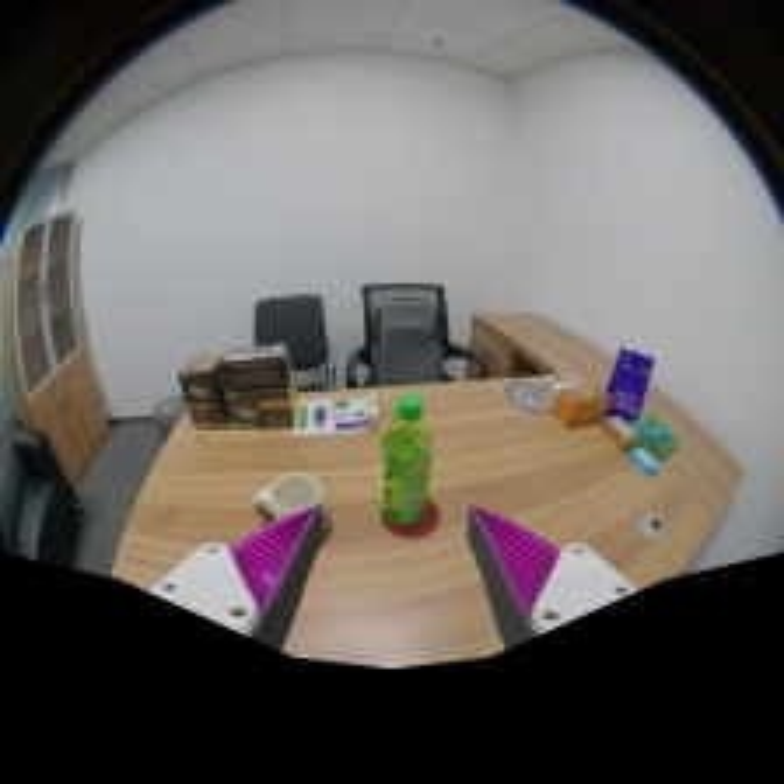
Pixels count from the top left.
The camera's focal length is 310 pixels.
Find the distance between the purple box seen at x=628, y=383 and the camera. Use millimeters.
It's roughly 620 mm from the lens.
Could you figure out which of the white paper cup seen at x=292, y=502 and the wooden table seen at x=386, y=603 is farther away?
The white paper cup is the more distant one.
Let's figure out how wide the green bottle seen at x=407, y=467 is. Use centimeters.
About 5 cm, judging by the image.
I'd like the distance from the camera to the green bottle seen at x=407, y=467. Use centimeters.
Around 37 cm.
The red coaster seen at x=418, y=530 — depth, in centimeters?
The depth is 41 cm.
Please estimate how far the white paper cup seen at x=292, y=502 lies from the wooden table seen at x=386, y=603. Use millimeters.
About 202 mm, straight-line.
